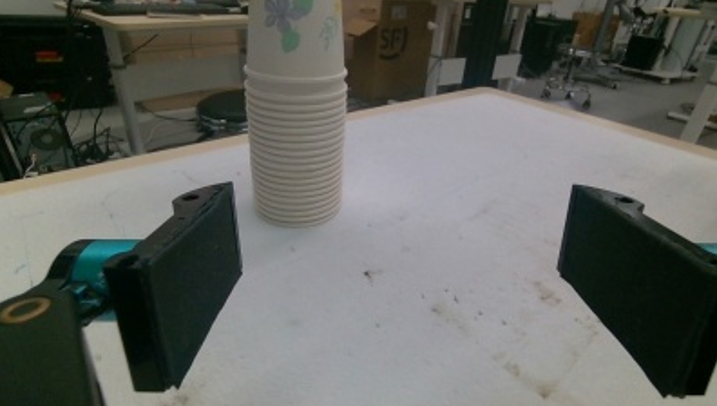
**I want the one farther from the camera, the point at [406, 285] or the point at [707, 174].**
point at [707, 174]

**How much distance separates the camera from the point at [58, 229], in inches? Number only.**
11.2

**Tell me how much more distant the point at [107, 6] is than the point at [643, 381]. Give it in inches. Number only.**
43.9

**How far is the point at [19, 397] from where the picture was taken, in inches? Number only.**
1.8

**Estimate how far from the lens the point at [611, 77] is. Give it in inches. Number only.**
160.0

**Estimate the distance that separates the point at [406, 285] and the point at [58, 229]. Give it in inches. Number only.**
9.9

